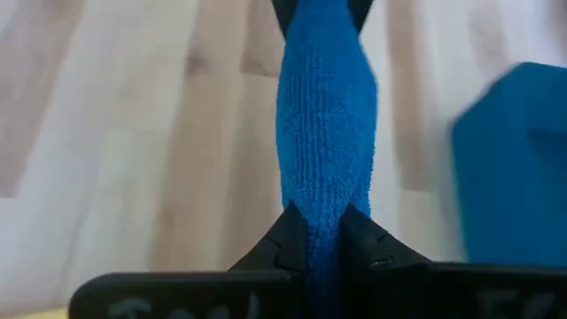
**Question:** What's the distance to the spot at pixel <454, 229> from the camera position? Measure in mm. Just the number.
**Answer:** 221

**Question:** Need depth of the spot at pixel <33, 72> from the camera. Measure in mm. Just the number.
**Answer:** 207

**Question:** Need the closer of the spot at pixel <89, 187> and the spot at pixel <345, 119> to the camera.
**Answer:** spot at pixel <345, 119>

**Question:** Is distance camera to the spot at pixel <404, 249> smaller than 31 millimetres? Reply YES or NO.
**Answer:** NO

